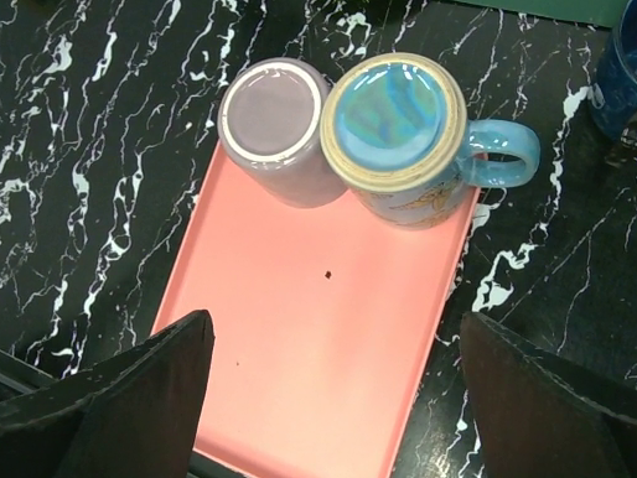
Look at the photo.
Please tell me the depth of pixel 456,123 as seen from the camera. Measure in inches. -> Roughly 10.2 in.
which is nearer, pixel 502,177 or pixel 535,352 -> Pixel 535,352, I think.
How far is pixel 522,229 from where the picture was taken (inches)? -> It's roughly 13.8 in from the lens.
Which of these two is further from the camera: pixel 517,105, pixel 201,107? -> Farther: pixel 201,107
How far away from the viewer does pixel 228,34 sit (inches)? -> 17.9 in from the camera.
